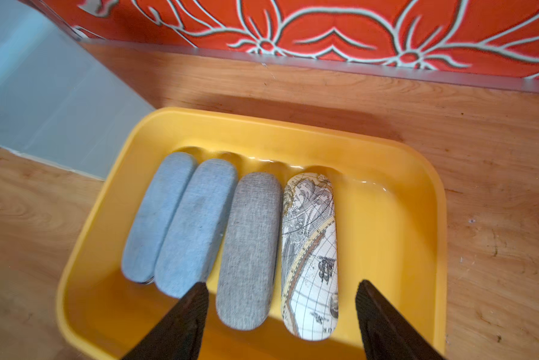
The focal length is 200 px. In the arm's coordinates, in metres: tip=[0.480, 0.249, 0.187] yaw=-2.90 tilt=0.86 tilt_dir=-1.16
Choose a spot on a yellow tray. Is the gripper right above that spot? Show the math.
Yellow tray: pixel (281, 124)
Spot straight below the gripper: (306, 278)
Error right in the image: about -0.019 m
Error up in the image: about 0.147 m
Image right, in the arm's axes = (cos(yaw), sin(yaw)) = (cos(-2.90), sin(-2.90)) = (-0.971, -0.239)
Image up, in the arm's axes = (-sin(yaw), cos(yaw)) = (0.239, -0.971)
Move = error right * image right + error up * image up = -0.019 * (-0.971, -0.239) + 0.147 * (0.239, -0.971) = (0.054, -0.138) m
New position = tip + move = (0.480, 0.249) + (0.054, -0.138) = (0.534, 0.111) m
Length of the move = sqrt(0.054^2 + (-0.138)^2) = 0.148 m
Lined up (within 0.02 m)? 0.148 >= 0.02, so no
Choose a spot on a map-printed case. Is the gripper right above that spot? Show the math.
Map-printed case: pixel (309, 250)
Spot straight below the gripper: (306, 278)
Error right in the image: about 0.004 m
Error up in the image: about 0.025 m
Image right, in the arm's axes = (cos(yaw), sin(yaw)) = (cos(-2.90), sin(-2.90)) = (-0.971, -0.239)
Image up, in the arm's axes = (-sin(yaw), cos(yaw)) = (0.239, -0.971)
Move = error right * image right + error up * image up = 0.004 * (-0.971, -0.239) + 0.025 * (0.239, -0.971) = (0.002, -0.025) m
New position = tip + move = (0.480, 0.249) + (0.002, -0.025) = (0.482, 0.224) m
Length of the move = sqrt(0.002^2 + (-0.025)^2) = 0.025 m
Lined up (within 0.02 m)? 0.025 >= 0.02, so no
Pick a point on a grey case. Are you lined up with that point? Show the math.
Grey case: pixel (249, 247)
Spot straight below the gripper: (306, 278)
Error right in the image: about -0.061 m
Error up in the image: about 0.027 m
Image right, in the arm's axes = (cos(yaw), sin(yaw)) = (cos(-2.90), sin(-2.90)) = (-0.971, -0.239)
Image up, in the arm's axes = (-sin(yaw), cos(yaw)) = (0.239, -0.971)
Move = error right * image right + error up * image up = -0.061 * (-0.971, -0.239) + 0.027 * (0.239, -0.971) = (0.066, -0.012) m
New position = tip + move = (0.480, 0.249) + (0.066, -0.012) = (0.546, 0.237) m
Length of the move = sqrt(0.066^2 + (-0.012)^2) = 0.067 m
Lined up (within 0.02 m)? 0.067 >= 0.02, so no
